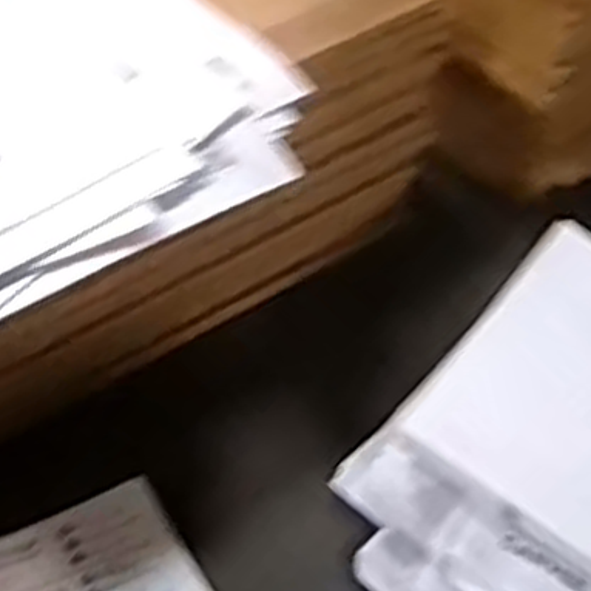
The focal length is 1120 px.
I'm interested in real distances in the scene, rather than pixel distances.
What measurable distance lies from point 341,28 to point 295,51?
4.1 centimetres

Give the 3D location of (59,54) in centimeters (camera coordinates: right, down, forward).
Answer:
(-15.3, -15.5, 72.0)

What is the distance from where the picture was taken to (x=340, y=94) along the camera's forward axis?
0.818m

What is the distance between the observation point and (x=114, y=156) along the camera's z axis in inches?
25.97

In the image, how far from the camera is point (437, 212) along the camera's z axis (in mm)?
1039

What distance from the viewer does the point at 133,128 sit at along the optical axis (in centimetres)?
68.0

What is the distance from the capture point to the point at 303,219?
0.879 m

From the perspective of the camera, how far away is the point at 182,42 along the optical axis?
75.4cm

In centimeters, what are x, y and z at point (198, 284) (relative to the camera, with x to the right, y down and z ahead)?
(-7.3, -0.8, 83.9)

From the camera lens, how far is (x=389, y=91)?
85.2cm

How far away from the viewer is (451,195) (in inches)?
42.28

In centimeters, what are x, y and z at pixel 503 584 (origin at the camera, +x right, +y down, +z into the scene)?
(11.2, 15.6, 60.8)

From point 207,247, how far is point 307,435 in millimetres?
156

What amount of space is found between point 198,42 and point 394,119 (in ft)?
0.637

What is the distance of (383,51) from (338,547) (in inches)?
13.81

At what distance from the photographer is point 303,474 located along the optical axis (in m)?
0.786

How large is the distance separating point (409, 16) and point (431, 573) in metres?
0.392
